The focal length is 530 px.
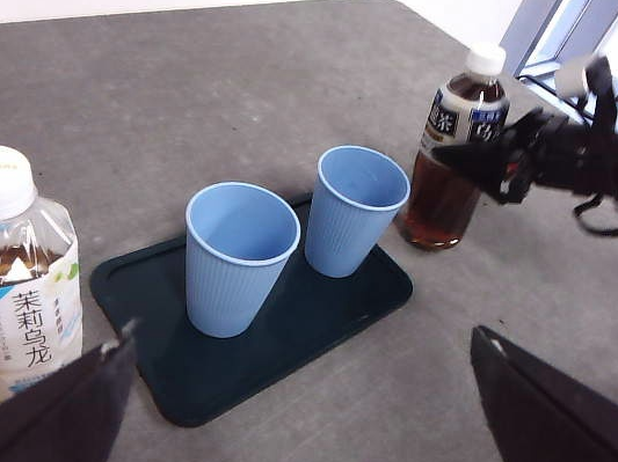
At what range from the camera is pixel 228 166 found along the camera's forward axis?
59.1 cm

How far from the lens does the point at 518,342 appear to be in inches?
20.62

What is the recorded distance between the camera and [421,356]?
0.479 metres

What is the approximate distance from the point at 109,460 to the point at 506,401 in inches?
12.71

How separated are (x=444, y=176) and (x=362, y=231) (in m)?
0.115

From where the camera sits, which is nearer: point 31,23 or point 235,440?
point 235,440

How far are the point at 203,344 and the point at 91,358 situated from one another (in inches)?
12.87

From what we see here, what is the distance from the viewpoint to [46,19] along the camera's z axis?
699 millimetres

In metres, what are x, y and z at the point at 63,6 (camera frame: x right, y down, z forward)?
(-0.331, -0.304, 0.703)

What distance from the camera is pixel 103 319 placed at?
420mm

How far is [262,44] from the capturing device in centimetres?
81.5

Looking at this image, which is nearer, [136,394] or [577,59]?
[136,394]

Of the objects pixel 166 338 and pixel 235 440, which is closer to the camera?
pixel 235 440

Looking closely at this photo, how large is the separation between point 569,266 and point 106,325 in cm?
51.6

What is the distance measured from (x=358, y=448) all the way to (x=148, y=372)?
0.550ft

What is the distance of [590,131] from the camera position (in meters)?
0.431

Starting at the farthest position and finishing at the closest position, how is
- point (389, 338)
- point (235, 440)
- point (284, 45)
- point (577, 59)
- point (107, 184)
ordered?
point (284, 45)
point (107, 184)
point (389, 338)
point (577, 59)
point (235, 440)

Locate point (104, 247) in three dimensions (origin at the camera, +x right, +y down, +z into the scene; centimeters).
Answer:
(-18.1, 1.4, 46.8)

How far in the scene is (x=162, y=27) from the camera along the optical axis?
0.766 meters

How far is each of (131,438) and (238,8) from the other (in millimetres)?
729

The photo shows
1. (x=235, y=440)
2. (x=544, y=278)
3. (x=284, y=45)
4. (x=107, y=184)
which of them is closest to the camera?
(x=235, y=440)

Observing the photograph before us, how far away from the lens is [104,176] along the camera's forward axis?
20.83 inches

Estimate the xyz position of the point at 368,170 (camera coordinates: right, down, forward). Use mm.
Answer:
(55, -56, 489)
